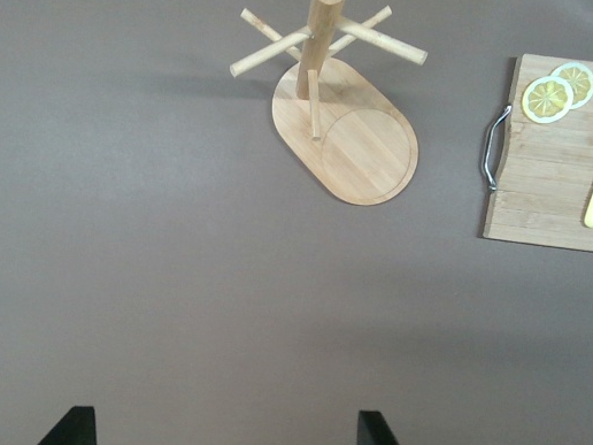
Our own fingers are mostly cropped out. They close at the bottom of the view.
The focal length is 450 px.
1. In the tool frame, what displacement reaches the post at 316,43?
Right by 64 millimetres, up by 237 millimetres, forward by 246 millimetres
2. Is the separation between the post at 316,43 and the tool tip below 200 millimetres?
No
